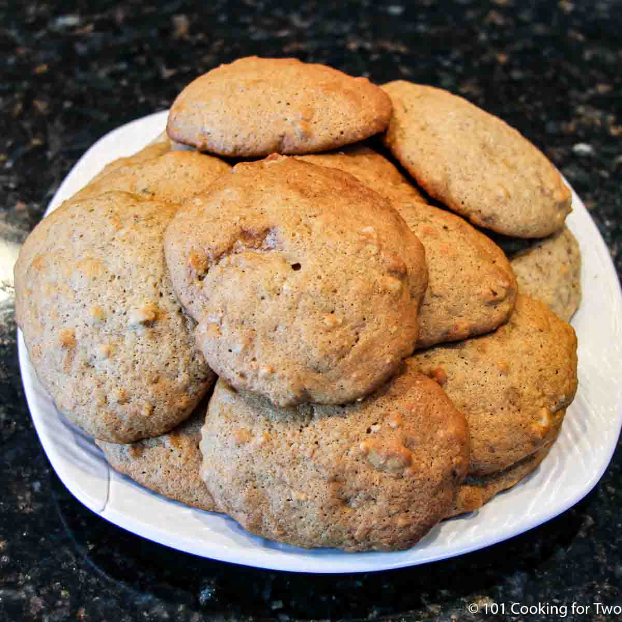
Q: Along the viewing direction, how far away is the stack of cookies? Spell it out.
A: thirty-two centimetres
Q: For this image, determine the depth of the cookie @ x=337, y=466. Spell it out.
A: thirty-three centimetres
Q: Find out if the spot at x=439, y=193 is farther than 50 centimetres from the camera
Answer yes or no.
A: no
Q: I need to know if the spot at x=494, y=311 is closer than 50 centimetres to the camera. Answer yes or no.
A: yes
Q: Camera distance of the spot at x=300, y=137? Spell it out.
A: thirty-six centimetres
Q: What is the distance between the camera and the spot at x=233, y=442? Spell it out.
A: thirty-three centimetres
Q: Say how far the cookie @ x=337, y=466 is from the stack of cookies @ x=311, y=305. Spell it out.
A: five centimetres
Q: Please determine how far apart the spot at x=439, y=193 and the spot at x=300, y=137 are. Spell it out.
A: five centimetres
